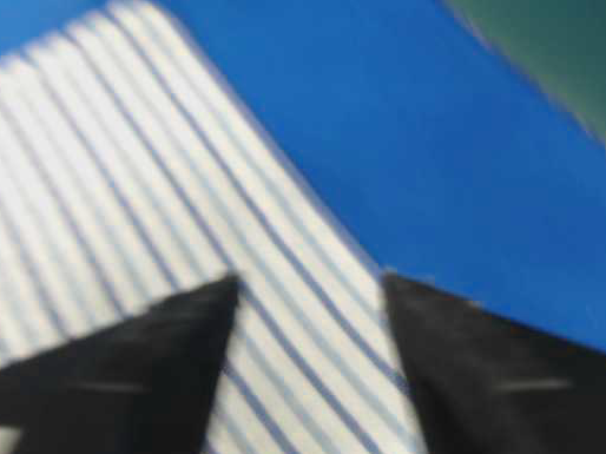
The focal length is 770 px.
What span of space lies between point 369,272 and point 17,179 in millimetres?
190

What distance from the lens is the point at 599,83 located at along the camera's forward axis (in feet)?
1.37

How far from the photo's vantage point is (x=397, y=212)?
0.38m

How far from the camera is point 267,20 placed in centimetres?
45.8

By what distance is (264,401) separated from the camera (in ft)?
1.08

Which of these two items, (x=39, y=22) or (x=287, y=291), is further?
(x=39, y=22)

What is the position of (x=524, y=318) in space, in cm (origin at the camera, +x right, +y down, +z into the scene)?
(9.9, 4.1, 34.3)

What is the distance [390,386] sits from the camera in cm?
32.9

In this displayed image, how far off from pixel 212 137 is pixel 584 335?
20.9 centimetres

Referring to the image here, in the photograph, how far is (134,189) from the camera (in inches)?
15.42

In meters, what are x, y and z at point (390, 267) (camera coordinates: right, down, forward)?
(0.041, 0.019, 0.359)

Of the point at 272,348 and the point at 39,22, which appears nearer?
the point at 272,348

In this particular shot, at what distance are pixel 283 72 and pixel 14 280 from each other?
0.18 meters

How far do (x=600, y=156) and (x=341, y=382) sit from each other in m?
0.18

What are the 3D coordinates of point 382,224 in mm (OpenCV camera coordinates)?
(39, -1, 372)

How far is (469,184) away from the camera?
1.253 feet

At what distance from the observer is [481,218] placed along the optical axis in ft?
1.22

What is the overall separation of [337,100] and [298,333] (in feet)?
0.46

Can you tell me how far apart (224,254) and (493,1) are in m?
0.23

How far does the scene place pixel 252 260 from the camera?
0.37 metres
